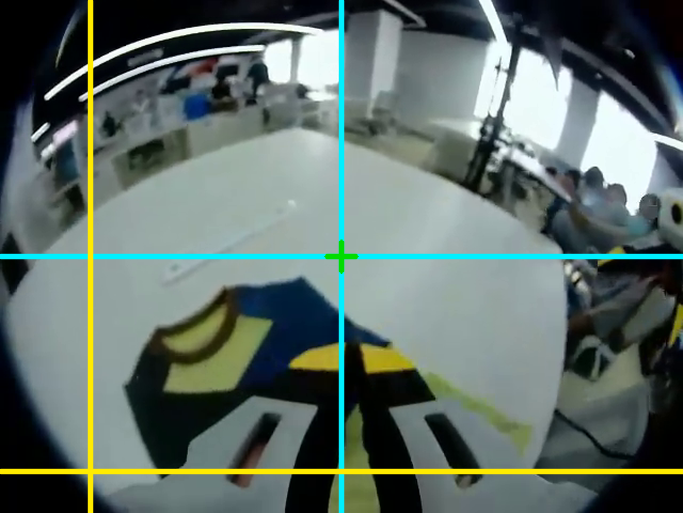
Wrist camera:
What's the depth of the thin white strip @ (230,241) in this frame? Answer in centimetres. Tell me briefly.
35.3 centimeters, roughly.

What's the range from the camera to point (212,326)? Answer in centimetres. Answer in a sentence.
Point (212,326) sits about 23.4 centimeters away.

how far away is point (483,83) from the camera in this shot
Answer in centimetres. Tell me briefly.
Looks like 279.2 centimeters.

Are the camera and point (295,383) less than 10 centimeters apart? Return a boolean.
true

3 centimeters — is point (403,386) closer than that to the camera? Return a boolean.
false

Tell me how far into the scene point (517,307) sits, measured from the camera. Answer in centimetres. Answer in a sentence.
I'd say 29.8 centimeters.

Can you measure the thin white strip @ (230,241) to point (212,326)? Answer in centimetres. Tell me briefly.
16.6 centimeters

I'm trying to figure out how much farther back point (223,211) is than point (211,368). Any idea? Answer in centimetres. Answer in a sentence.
Point (223,211) is farther by 22.3 centimeters.

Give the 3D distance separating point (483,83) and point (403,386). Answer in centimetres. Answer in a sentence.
That's roughly 482.4 centimeters.

